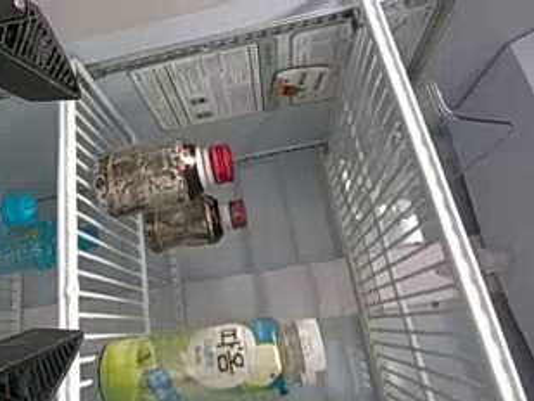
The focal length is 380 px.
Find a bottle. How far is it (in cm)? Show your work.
Position in the image: (152, 177)
Endpoints: (95, 186), (232, 163)
Size in the image = sqrt((232 - 95)**2 + (186 - 163)**2) = 139 px
True size ~ 12.8 cm
Distance = focal length * true size / size in the image = 380 * 12.8 / 139 = 35.0 cm
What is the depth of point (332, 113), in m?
0.526
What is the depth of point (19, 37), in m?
0.124
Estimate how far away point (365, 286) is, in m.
0.527
